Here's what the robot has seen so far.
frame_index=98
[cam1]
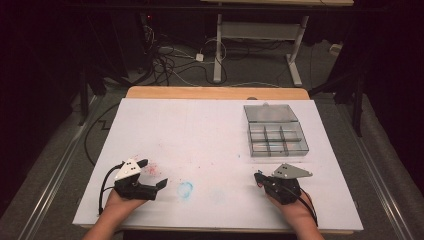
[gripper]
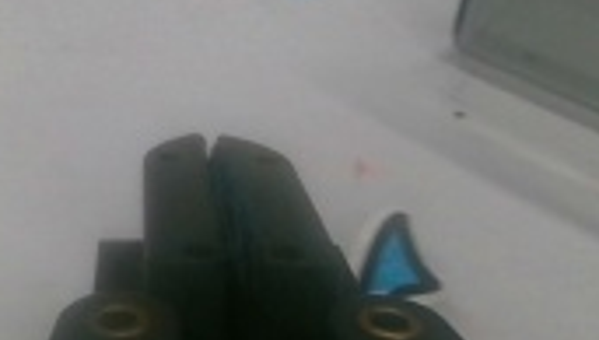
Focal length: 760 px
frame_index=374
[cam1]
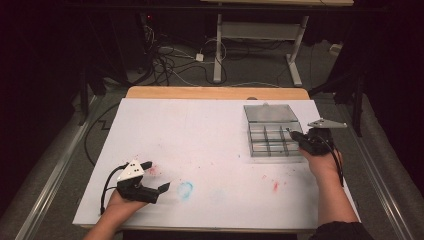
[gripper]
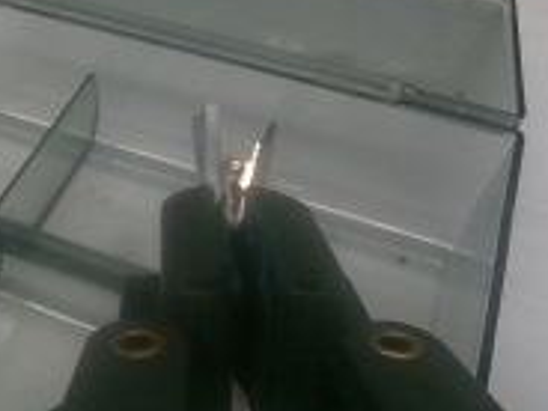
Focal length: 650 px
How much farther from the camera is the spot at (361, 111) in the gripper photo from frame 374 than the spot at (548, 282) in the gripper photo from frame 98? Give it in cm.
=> 3.5 centimeters
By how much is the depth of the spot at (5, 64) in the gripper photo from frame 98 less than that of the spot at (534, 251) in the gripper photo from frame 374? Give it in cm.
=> 3.7 centimeters
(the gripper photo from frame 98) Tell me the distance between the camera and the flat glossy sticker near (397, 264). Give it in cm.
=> 14.4 centimeters
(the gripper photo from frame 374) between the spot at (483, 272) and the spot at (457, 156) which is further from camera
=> the spot at (457, 156)
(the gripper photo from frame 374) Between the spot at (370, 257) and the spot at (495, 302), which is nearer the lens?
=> the spot at (495, 302)
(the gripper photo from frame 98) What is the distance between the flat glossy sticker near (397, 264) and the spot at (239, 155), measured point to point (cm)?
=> 5.4 centimeters
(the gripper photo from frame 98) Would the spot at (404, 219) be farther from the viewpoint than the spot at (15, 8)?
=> no
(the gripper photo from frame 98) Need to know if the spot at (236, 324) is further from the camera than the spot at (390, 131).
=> no
